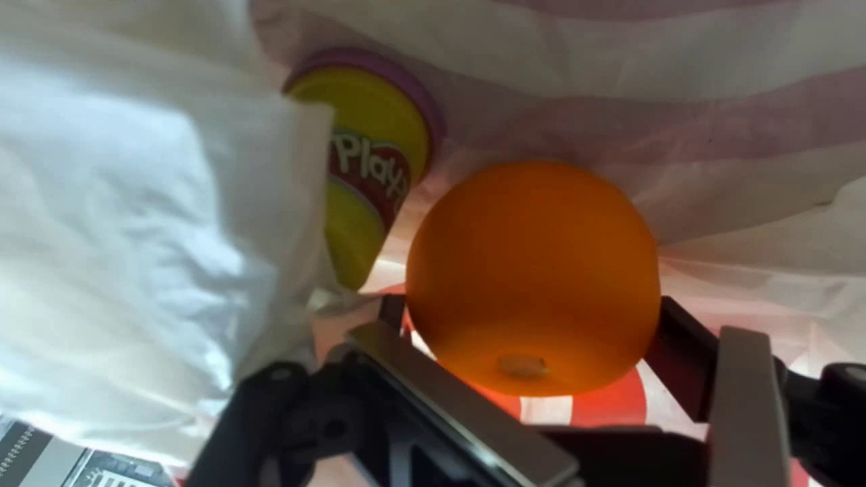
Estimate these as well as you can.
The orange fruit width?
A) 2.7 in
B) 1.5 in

A)

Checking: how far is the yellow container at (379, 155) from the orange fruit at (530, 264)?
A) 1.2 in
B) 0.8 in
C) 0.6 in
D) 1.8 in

D)

